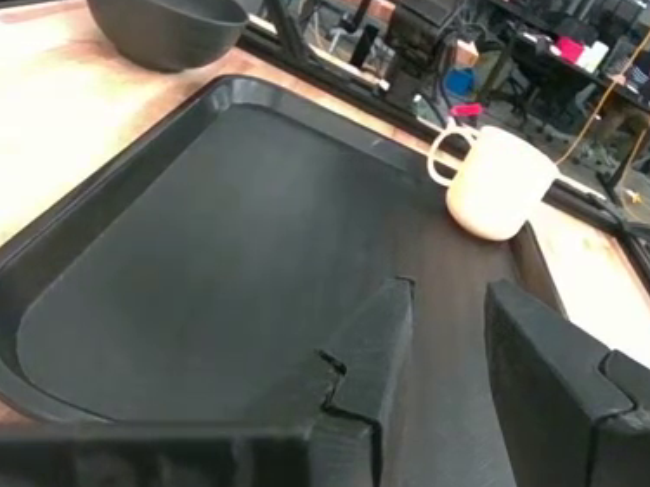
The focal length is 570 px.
**Question:** how much to nudge the hand left or right for the tray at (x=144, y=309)
(Unit: cm)
**Answer:** left by 14.5 cm

**Question:** Along the direction of approach, how far does the tray lie ahead of the tips? (Unit: cm)
**Answer:** 15.9 cm

